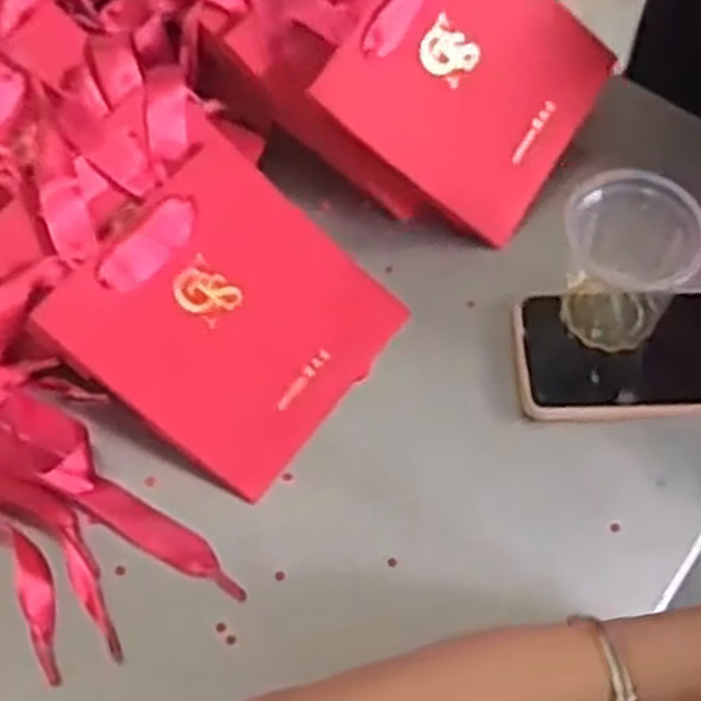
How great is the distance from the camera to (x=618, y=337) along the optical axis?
1.806 ft

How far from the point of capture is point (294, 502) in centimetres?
53.0

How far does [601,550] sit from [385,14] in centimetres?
30.8

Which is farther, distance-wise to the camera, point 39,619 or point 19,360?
point 19,360

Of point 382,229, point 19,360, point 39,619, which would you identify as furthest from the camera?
point 382,229

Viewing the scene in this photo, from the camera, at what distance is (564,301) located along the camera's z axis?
1.835 ft

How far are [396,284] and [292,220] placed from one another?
0.070m

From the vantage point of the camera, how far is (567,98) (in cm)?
61.4

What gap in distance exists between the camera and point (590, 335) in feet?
1.828

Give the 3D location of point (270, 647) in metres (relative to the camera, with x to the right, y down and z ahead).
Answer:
(-0.038, 0.143, 0.498)

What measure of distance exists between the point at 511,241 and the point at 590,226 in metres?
0.077

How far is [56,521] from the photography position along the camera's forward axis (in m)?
0.523

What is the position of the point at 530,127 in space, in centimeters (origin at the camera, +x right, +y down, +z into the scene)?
(10.7, -13.1, 61.1)

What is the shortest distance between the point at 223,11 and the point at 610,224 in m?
0.244

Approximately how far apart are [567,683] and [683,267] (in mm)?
245

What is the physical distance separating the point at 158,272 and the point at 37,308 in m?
0.060

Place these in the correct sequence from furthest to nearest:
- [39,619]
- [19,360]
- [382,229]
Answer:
[382,229], [19,360], [39,619]

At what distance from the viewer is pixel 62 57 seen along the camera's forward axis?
57.3 cm

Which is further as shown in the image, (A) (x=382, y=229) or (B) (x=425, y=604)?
(A) (x=382, y=229)

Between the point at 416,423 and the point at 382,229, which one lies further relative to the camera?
the point at 382,229

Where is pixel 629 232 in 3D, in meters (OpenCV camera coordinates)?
(0.144, -0.061, 0.526)

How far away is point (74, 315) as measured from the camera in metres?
0.526

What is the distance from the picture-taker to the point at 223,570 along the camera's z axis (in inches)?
20.24
